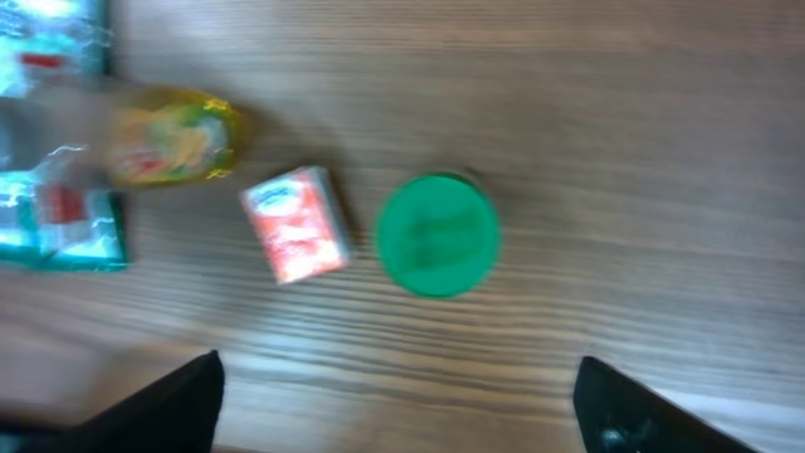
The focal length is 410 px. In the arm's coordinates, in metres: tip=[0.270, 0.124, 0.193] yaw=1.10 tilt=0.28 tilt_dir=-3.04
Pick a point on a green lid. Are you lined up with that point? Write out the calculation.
Green lid: at (437, 234)
Where the gripper would land: (435, 248)
Gap right in the picture: about 0.000 m
Gap up in the picture: about 0.008 m
Picture right, in the arm's axes = (cos(yaw), sin(yaw)) = (cos(1.10), sin(1.10)) = (0.454, 0.891)
Picture up, in the arm's axes = (-sin(yaw), cos(yaw)) = (-0.891, 0.454)
Move = gap right * picture right + gap up * picture up = 0.000 * (0.454, 0.891) + 0.008 * (-0.891, 0.454) = (-0.007, 0.004) m
Goal = tip + move = (0.270, 0.124) + (-0.007, 0.004) = (0.263, 0.128) m
Length of the move = sqrt((-0.007)^2 + 0.004^2) = 0.008 m
Lined up (within 0.02 m)? 0.008 < 0.02, so yes
